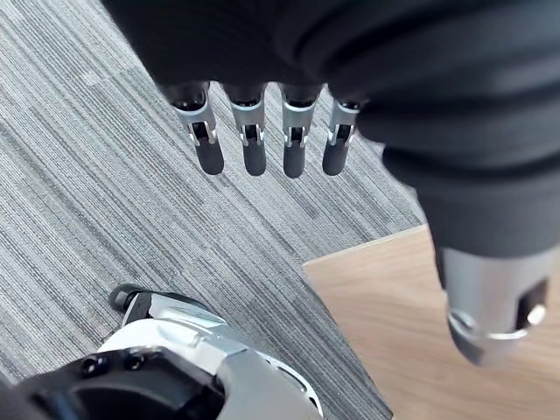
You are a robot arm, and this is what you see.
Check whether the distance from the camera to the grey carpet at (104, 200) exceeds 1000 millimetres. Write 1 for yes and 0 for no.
0
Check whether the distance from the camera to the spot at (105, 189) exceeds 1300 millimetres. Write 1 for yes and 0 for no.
0
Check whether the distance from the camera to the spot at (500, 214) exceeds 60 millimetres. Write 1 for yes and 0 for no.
0
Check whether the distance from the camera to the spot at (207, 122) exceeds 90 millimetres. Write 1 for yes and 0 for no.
1
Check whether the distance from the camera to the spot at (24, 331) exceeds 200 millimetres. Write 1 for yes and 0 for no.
1
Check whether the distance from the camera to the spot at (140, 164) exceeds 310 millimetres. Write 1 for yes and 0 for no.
1
